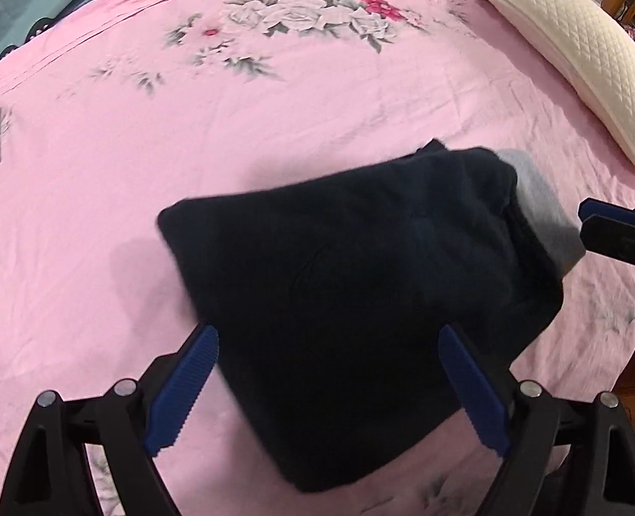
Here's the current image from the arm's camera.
what is distance of the pink bed sheet at <174, 131> to the camera
Reply in plain English.
The z-distance from the camera to the pink bed sheet at <174, 131> is 0.228m.

